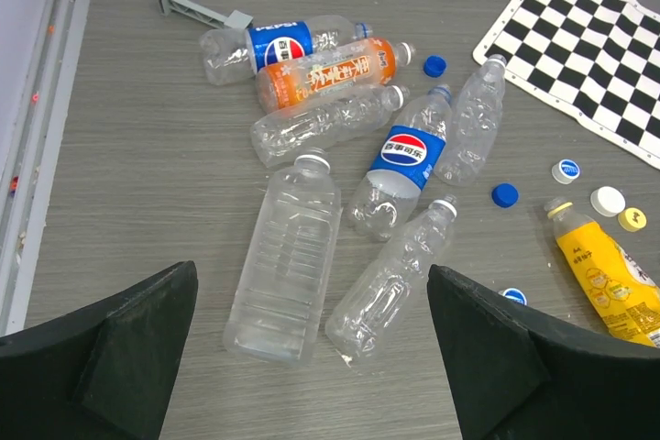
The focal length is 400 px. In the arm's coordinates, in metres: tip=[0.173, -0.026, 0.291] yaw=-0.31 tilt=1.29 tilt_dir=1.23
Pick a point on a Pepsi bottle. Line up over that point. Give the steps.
Pepsi bottle: pixel (384, 201)
Spot straight below the gripper: (286, 340)
Offset right in the image ≈ 0.103 m
Offset up in the image ≈ 0.148 m
Image right, in the arm's axes = (cos(yaw), sin(yaw)) = (cos(-0.31), sin(-0.31)) = (0.952, -0.305)
Image up, in the arm's axes = (-sin(yaw), cos(yaw)) = (0.305, 0.952)
Move = offset right · image right + offset up · image up = 0.103 · (0.952, -0.305) + 0.148 · (0.305, 0.952) = (0.143, 0.109) m
New position = tip + move = (0.173, -0.026) + (0.143, 0.109) = (0.316, 0.083) m
Distance to move = √(0.143² + 0.109²) = 0.180 m
Lined up before moving (within 0.02 m)? 0.180 ≥ 0.02, so no
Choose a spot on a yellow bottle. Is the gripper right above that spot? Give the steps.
Yellow bottle: pixel (640, 315)
Spot straight below the gripper: (286, 340)
Offset right in the image ≈ 0.367 m
Offset up in the image ≈ 0.029 m
Image right, in the arm's axes = (cos(yaw), sin(yaw)) = (cos(-0.31), sin(-0.31)) = (0.952, -0.305)
Image up, in the arm's axes = (-sin(yaw), cos(yaw)) = (0.305, 0.952)
Move = offset right · image right + offset up · image up = 0.367 · (0.952, -0.305) + 0.029 · (0.305, 0.952) = (0.358, -0.084) m
New position = tip + move = (0.173, -0.026) + (0.358, -0.084) = (0.531, -0.110) m
Distance to move = √(0.358² + (-0.084)²) = 0.368 m
Lined up (within 0.02 m)? 0.368 ≥ 0.02, so no
